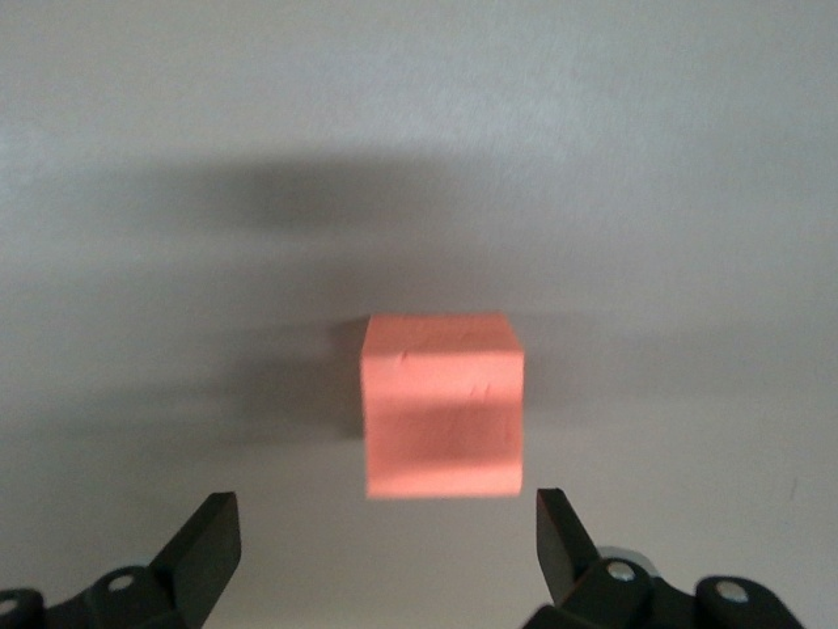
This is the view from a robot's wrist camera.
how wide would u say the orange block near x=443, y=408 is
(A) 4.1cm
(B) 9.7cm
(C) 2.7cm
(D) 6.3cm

(D) 6.3cm

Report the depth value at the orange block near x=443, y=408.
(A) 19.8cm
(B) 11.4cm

(A) 19.8cm

